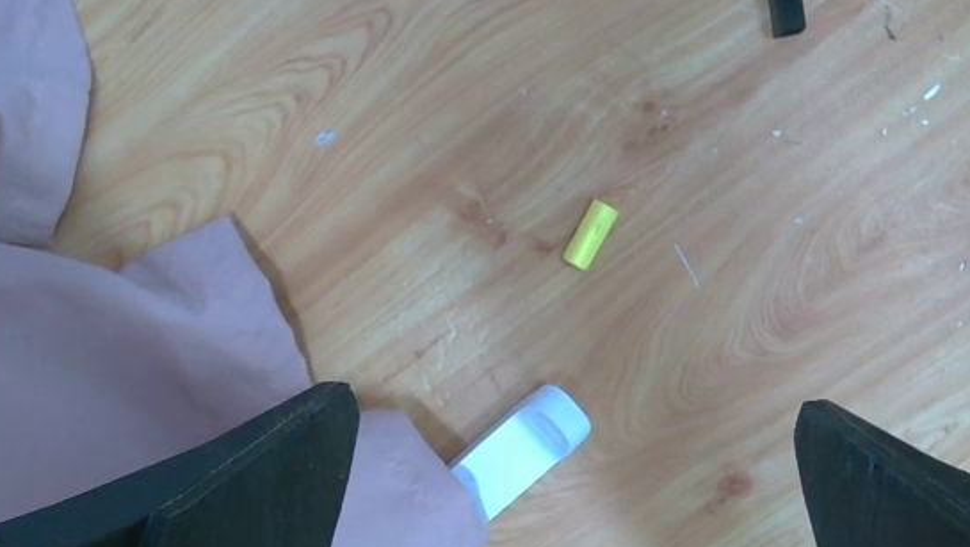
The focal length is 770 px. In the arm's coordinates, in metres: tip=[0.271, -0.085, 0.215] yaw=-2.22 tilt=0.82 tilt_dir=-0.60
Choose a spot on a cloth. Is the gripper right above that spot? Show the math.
Cloth: pixel (24, 371)
Where the gripper would land: (598, 325)
Offset right in the picture: about -0.251 m
Offset up in the picture: about -0.025 m
Picture right, in the arm's axes = (cos(yaw), sin(yaw)) = (cos(-2.22), sin(-2.22)) = (-0.605, -0.797)
Picture up, in the arm's axes = (-sin(yaw), cos(yaw)) = (0.797, -0.605)
Move = offset right * picture right + offset up * picture up = -0.251 * (-0.605, -0.797) + (-0.025) * (0.797, -0.605) = (0.132, 0.215) m
New position = tip + move = (0.271, -0.085) + (0.132, 0.215) = (0.403, 0.130) m
Length of the move = sqrt(0.132^2 + 0.215^2) = 0.252 m
Lined up (within 0.02 m)? 0.252 >= 0.02, so no
